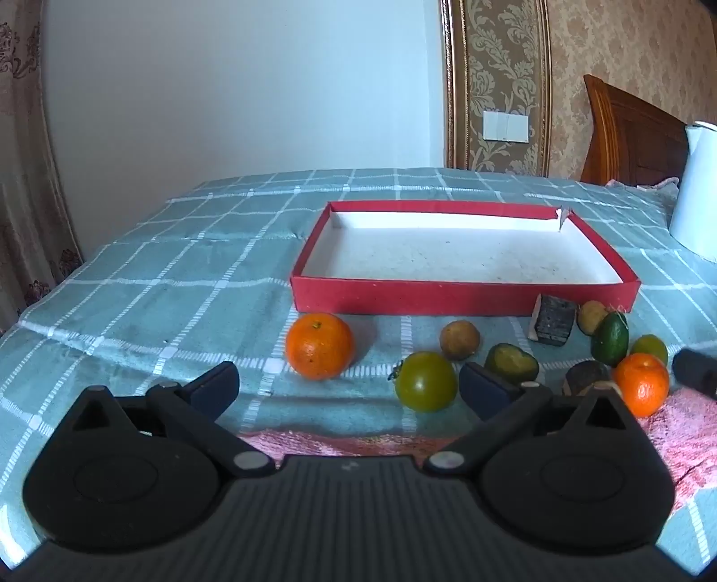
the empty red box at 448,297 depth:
24.1 cm.
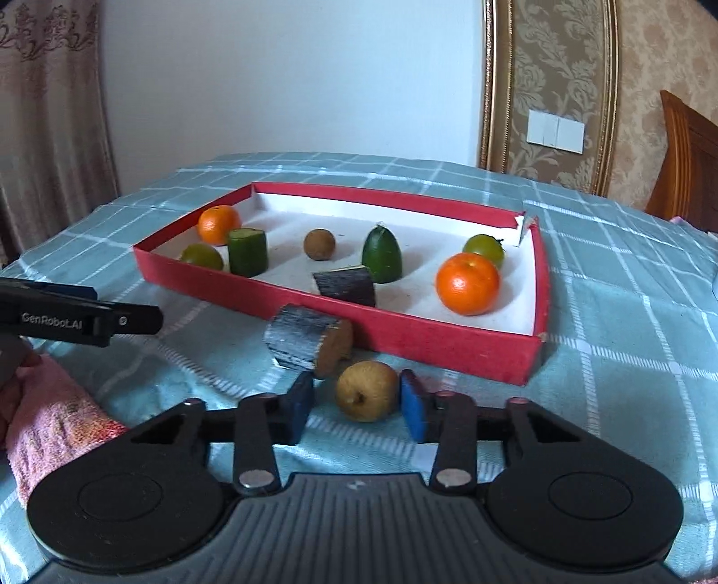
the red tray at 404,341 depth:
17.3 cm.
